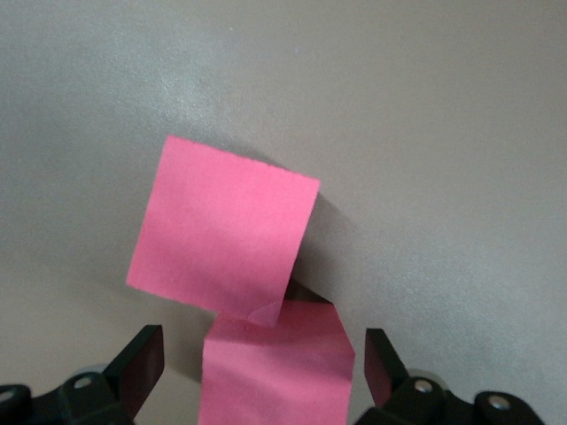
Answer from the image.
(1) Report the horizontal and vertical correction that brings the gripper in line with the pale pink block at 227,214. Measure in m.
Solution: 0.011m left and 0.066m up should do it.
